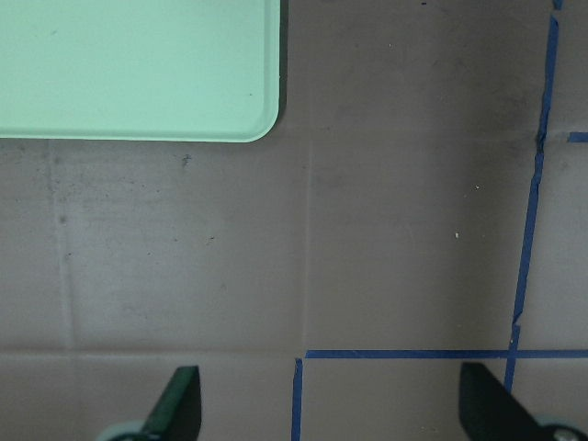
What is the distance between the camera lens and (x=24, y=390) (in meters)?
0.47

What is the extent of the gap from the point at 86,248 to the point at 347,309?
10.92 inches

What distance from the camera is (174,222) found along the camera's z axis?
0.43m

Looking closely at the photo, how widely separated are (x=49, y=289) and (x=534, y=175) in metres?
0.51

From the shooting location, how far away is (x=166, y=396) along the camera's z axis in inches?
4.85

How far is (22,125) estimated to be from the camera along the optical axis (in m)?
0.41

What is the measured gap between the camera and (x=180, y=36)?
398 millimetres

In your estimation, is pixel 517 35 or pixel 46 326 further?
pixel 46 326

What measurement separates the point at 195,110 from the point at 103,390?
31.9 cm

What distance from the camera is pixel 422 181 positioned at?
433mm

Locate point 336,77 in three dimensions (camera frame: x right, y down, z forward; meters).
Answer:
(0.039, -0.137, 0.411)

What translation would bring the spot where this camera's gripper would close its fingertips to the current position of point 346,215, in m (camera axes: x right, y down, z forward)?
(0.040, -0.063, 0.277)

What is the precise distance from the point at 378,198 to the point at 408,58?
0.14 meters

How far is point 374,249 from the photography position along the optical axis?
0.45 m

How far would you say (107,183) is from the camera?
1.389ft

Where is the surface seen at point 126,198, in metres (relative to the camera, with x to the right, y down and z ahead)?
(-0.169, -0.022, 0.427)

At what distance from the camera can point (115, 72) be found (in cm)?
40.2

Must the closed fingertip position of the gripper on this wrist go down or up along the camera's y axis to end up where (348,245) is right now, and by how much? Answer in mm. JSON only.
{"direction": "up", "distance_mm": 31}

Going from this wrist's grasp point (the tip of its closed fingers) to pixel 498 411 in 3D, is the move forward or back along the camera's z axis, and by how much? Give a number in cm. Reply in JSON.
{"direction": "back", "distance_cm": 4.3}

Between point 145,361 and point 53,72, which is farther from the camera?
point 145,361

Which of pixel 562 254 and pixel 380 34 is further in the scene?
pixel 562 254

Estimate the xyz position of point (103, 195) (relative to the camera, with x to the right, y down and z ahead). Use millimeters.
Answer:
(-192, -25, 426)

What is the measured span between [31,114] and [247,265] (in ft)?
0.83

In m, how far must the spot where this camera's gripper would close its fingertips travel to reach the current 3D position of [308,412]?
0.35

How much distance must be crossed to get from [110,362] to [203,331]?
107 millimetres
